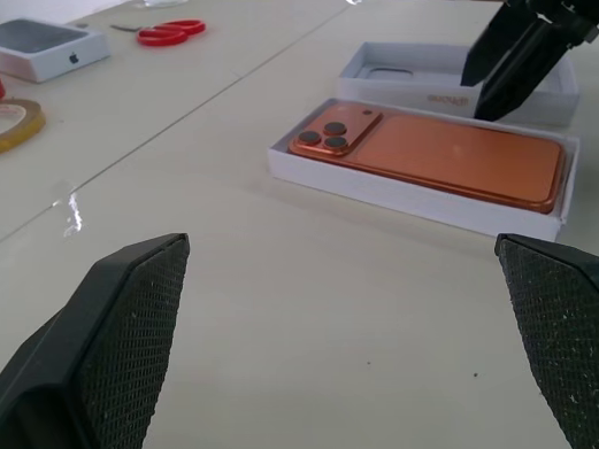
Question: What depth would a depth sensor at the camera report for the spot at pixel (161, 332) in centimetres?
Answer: 8.6 cm

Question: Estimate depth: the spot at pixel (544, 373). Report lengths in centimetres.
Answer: 8.6 cm

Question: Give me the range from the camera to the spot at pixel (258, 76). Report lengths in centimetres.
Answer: 44.7 cm

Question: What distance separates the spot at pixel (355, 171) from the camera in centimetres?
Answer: 26.7 cm

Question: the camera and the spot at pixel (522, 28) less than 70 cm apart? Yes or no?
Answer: yes

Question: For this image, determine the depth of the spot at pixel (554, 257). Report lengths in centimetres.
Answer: 8.2 cm

